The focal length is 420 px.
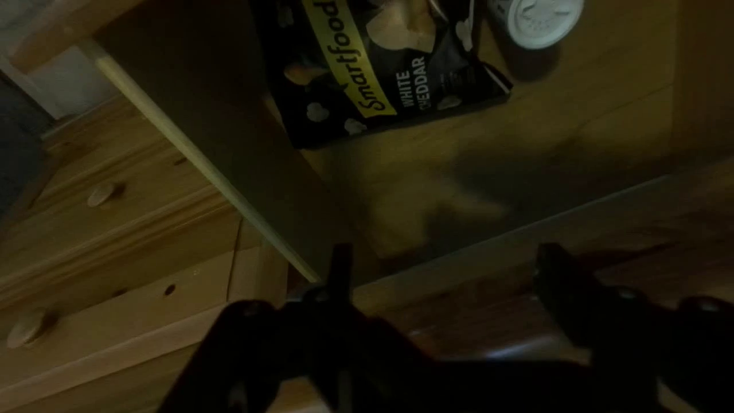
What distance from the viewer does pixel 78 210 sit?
629 millimetres

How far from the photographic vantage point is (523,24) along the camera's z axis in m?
0.23

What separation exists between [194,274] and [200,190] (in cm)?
13.9

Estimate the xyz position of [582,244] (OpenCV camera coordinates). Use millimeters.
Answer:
(104, 18, 205)

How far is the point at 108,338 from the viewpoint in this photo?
38.9cm

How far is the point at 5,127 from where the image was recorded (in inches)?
40.38

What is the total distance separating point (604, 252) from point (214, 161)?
20.8 centimetres

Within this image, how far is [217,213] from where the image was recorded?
451 mm

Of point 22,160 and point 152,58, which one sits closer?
point 152,58

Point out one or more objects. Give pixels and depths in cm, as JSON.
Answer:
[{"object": "white-lidded canister", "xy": [539, 23], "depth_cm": 23.2}]

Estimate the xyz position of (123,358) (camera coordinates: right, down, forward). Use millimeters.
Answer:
(-210, 128, 360)

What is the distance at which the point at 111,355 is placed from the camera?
14.56 inches

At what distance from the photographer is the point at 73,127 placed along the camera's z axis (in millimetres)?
973

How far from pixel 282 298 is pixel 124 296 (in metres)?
0.20

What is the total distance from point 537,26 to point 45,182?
921 millimetres

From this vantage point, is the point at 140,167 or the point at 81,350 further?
the point at 140,167

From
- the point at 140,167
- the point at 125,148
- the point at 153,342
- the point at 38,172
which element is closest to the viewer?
the point at 153,342

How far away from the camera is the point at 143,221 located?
1.677 feet
